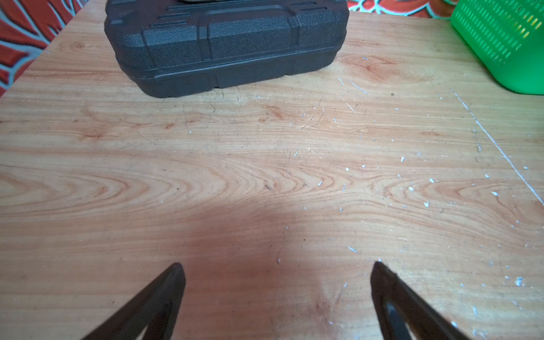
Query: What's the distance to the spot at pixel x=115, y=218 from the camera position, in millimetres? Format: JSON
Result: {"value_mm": 155}
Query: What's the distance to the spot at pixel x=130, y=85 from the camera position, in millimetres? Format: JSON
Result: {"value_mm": 222}
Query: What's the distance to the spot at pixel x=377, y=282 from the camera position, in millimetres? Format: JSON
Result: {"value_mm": 89}
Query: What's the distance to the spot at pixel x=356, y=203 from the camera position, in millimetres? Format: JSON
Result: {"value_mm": 177}
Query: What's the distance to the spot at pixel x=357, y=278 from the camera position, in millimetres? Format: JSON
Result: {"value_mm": 148}
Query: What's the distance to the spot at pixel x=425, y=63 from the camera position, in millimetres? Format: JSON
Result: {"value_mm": 290}
